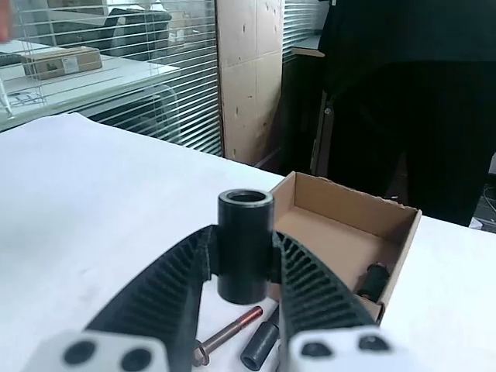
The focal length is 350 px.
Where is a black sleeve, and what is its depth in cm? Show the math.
Position in the image: (243, 232)
Edge pixels: (242, 304), (246, 189)
Size in the image = √((246 - 242)² + (304 - 189)²) = 115 px
Actual size ≈ 4.3 cm
Distance = focal length × actual size / size in the image = 350 × 4.3 / 115 = 13.1 cm
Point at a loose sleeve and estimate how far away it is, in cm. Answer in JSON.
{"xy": [260, 346], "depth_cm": 27.4}
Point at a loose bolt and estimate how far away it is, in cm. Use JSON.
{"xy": [229, 332], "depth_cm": 29.2}
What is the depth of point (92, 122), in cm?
67.9
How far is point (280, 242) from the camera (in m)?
0.13
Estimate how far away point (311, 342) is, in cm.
7.8
